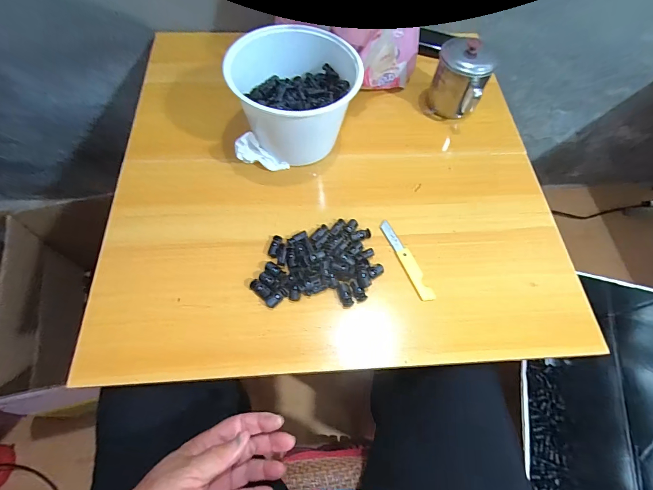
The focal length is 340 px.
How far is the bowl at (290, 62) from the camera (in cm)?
47.7
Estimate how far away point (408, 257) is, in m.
0.44
